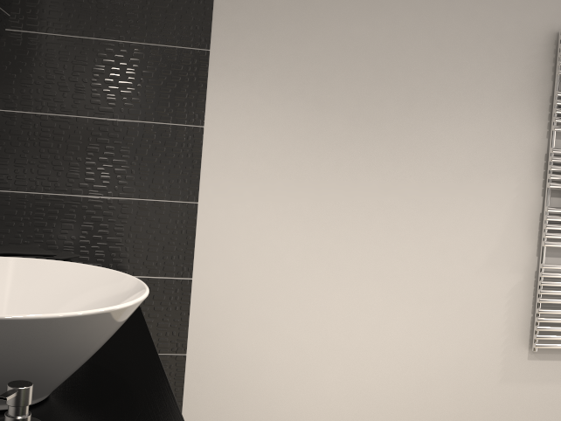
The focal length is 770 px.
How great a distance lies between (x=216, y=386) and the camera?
292 centimetres

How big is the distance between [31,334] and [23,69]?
1.62 metres

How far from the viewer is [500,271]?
10.4 feet

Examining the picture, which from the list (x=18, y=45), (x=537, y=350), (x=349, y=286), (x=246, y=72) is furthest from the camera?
(x=537, y=350)

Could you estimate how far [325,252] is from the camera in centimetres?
298

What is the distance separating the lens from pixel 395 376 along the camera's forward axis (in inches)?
122

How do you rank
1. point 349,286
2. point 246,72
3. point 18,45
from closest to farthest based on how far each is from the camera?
point 18,45 → point 246,72 → point 349,286

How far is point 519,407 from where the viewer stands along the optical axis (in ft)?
10.7

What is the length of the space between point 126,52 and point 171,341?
1060mm

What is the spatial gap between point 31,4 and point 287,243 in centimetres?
126

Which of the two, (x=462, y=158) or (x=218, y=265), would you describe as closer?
(x=218, y=265)

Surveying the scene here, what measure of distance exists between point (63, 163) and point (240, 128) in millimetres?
653

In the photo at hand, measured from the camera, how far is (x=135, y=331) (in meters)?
2.02

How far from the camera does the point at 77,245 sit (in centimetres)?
273

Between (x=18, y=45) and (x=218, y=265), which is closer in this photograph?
(x=18, y=45)

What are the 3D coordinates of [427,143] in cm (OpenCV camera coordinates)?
(57, -26, 305)

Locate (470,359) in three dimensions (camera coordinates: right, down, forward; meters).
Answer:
(0.75, 0.59, 3.19)

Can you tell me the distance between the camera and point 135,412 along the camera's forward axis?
1.44m

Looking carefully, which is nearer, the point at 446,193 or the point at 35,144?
the point at 35,144

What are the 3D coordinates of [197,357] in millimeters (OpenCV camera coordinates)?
(-307, 542, 2891)

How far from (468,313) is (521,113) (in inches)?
32.3

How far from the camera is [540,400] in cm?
329

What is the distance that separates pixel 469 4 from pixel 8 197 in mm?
1892
